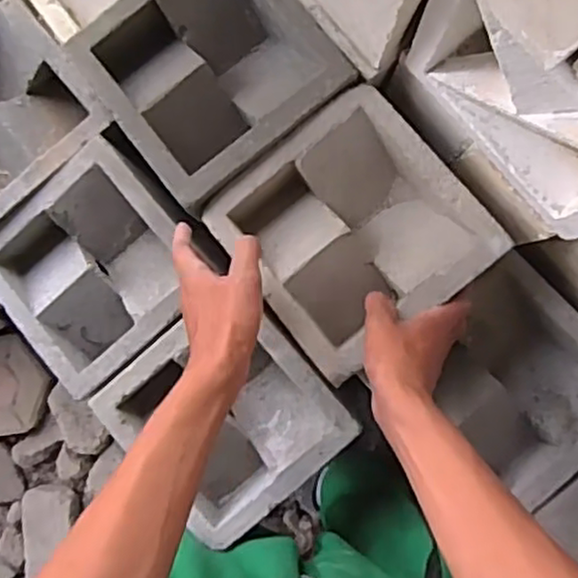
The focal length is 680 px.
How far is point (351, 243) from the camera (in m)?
0.587
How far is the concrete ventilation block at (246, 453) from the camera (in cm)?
71.9
